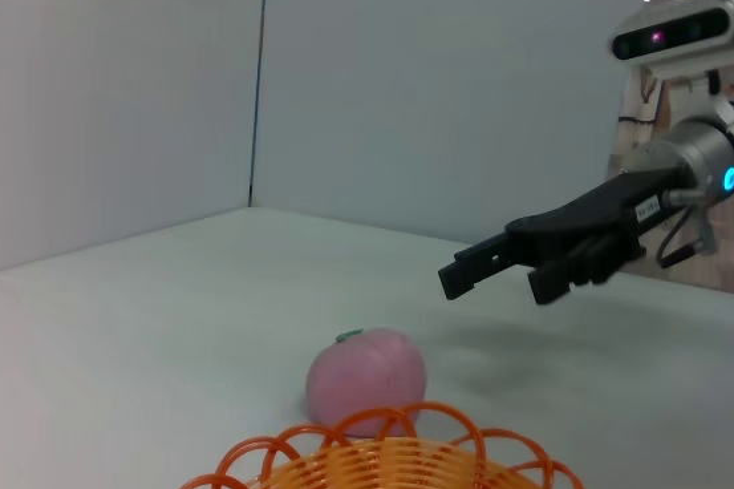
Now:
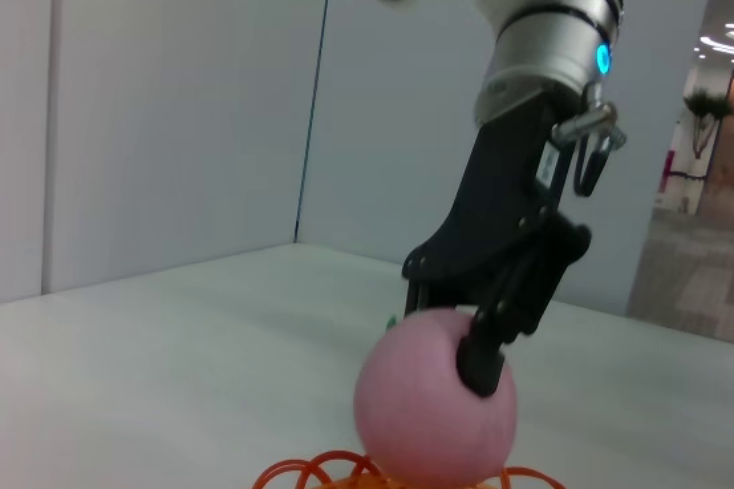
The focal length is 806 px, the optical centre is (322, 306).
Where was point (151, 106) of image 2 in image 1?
[88, 69]
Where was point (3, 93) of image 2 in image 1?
out of view
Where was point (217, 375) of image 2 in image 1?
[174, 350]
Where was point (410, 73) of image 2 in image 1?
[359, 25]
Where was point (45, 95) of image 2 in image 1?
out of view
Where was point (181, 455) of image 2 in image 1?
[140, 436]
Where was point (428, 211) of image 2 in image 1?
[384, 169]
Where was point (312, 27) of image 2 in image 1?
out of view
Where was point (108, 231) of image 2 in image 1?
[50, 204]
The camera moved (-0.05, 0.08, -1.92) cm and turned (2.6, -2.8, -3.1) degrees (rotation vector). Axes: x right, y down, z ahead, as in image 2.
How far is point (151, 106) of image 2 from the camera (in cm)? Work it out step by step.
Match in image 1: (88, 69)
Lens distortion: small
Without the rotation = (88, 69) rotated by (-2.6, 2.8, 3.1) degrees = (145, 100)
Disparity in x = 145 − 151 = -6 px, too small to triangulate
Depth ≈ 65.2 cm
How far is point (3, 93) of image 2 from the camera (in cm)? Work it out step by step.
Match in image 1: out of view, so can't triangulate
Depth ≈ 53.3 cm
